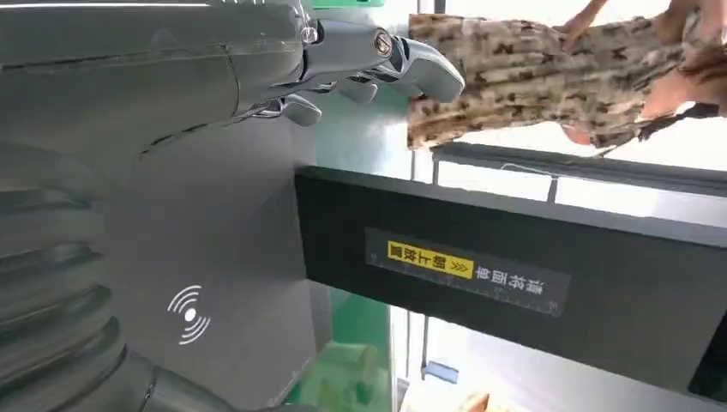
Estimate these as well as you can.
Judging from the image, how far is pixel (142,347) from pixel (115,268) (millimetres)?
Looks like 65 mm.

